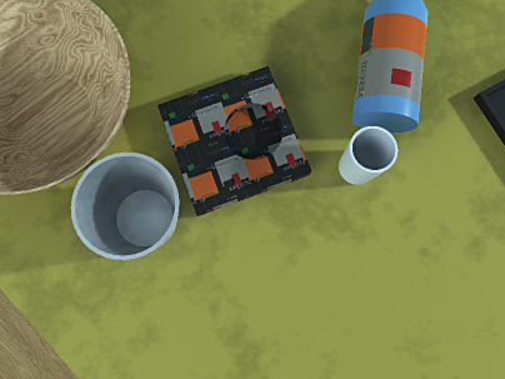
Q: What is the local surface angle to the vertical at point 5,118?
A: 50 degrees
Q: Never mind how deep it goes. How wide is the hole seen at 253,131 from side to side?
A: 5.2 cm
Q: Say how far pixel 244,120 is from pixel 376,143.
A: 11.9 cm
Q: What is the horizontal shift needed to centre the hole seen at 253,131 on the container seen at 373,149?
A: 9.7 cm
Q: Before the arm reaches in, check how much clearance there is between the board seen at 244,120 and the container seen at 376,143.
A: 2.6 cm
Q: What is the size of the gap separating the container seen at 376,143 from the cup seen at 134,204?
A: 13.7 cm
